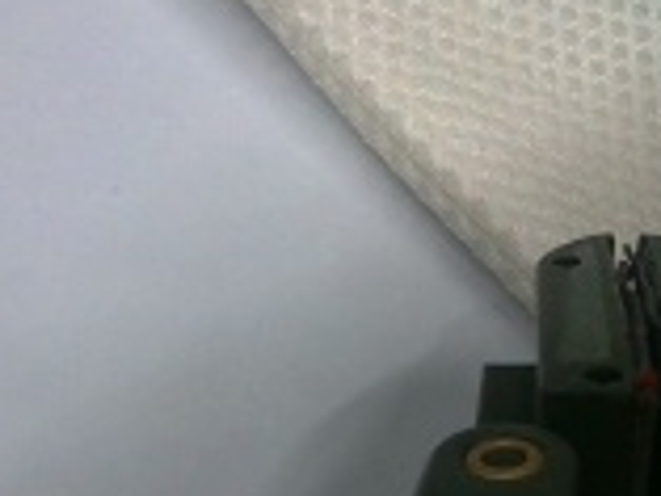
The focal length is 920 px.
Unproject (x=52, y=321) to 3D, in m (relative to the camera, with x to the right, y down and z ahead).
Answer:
(-0.036, 0.010, 0.134)

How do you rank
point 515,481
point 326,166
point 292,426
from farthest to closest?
point 326,166, point 292,426, point 515,481

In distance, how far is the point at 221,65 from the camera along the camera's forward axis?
0.156 meters

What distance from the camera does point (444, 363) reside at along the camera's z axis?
12.7cm

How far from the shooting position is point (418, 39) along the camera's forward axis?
0.480 feet

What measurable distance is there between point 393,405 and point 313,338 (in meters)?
0.015

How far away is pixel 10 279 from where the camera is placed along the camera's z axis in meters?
0.137

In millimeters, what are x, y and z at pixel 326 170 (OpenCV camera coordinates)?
(0, -12, 145)

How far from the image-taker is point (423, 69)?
14.4cm

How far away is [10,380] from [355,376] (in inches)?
1.73

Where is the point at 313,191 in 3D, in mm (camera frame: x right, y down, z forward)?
(-2, -8, 143)

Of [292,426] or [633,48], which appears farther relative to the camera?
[633,48]

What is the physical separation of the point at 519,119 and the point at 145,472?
7.4cm

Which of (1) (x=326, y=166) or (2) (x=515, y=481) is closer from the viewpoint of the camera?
(2) (x=515, y=481)

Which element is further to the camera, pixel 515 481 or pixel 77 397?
pixel 77 397

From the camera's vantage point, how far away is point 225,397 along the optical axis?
0.415 feet

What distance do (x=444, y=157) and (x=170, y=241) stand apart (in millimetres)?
41

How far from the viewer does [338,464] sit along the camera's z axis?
0.396 feet

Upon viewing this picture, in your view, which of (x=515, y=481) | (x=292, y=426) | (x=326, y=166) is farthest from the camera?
(x=326, y=166)

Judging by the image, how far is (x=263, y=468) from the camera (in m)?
0.121

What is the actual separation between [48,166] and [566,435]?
100mm

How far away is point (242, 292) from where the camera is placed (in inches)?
5.30

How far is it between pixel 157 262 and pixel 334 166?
30mm
